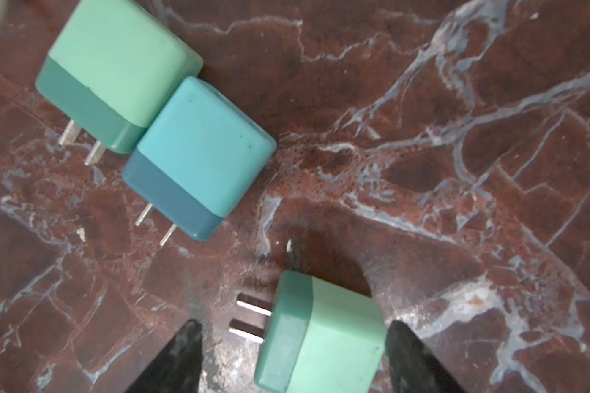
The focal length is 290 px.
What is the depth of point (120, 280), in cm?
14.4
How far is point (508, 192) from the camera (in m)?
0.124
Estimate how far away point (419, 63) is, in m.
0.119
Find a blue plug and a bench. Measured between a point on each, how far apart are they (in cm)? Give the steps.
Blue plug: at (203, 152), depth ≈ 10.3 cm
Bench: at (532, 25), depth ≈ 11.4 cm
Gap in the image plane ≈ 13.7 cm
Depth gap = 11.4 - 10.3 = 1.1 cm
Total distance = sqrt(gap in the image plane^2 + depth gap^2) = sqrt(13.7^2 + 1.1^2) = 13.7 cm
